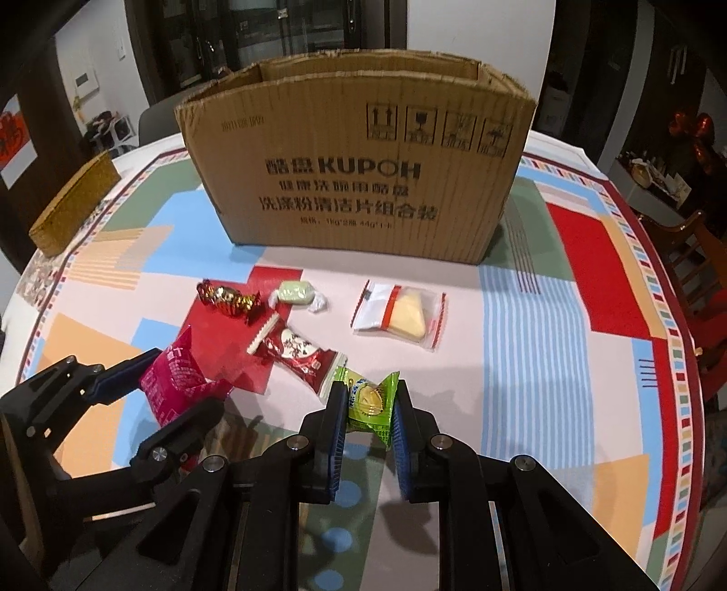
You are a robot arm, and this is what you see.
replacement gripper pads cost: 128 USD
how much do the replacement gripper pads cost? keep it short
128 USD

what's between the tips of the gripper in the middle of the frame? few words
a small wrapped candy

Which sits in front relative to the camera, the green durian candy located at (370, 404) or the table located at (523, 363)? Answer in a sentence.
The nearer to the camera, of the green durian candy located at (370, 404) and the table located at (523, 363), is the green durian candy.

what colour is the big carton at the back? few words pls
brown

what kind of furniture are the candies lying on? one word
table

